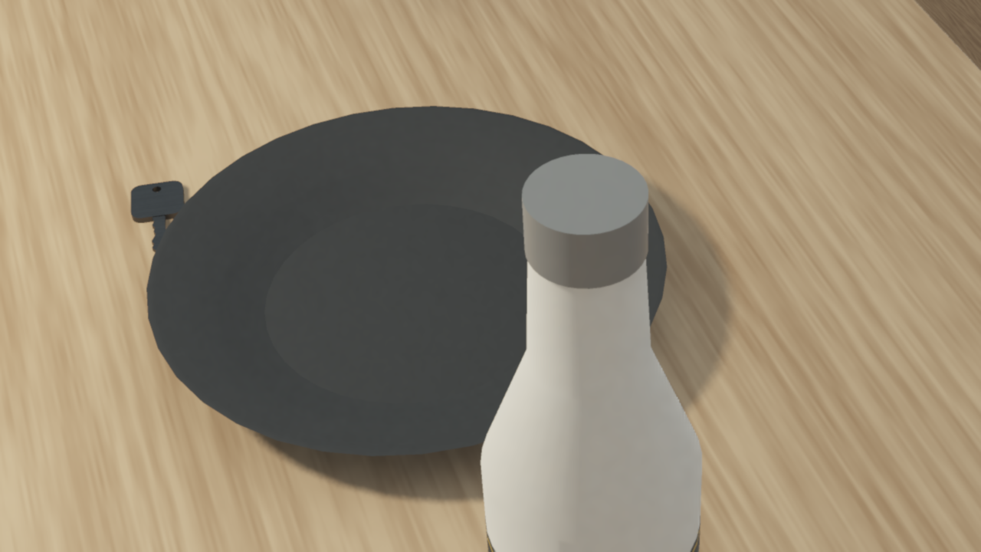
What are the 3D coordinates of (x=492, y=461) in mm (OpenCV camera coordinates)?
(1, 50, 481)

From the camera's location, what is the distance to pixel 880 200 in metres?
0.775

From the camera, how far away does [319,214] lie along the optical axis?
30.63 inches

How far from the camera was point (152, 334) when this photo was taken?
2.419 ft

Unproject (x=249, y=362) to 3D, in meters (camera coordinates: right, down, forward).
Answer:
(-0.095, 0.034, 0.709)

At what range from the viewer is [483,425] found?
0.664 metres

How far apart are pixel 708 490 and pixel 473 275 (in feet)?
0.479

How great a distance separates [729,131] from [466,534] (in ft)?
0.844

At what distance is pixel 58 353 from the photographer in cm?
73.2

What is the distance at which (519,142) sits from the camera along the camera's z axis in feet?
2.584

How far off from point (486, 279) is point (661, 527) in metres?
0.284

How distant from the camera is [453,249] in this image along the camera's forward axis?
29.93 inches

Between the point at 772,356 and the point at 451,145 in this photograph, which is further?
the point at 451,145

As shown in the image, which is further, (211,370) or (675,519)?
(211,370)

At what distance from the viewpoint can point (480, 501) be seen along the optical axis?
0.662m

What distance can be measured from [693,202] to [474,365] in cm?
13.7

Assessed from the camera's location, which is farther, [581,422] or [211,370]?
[211,370]
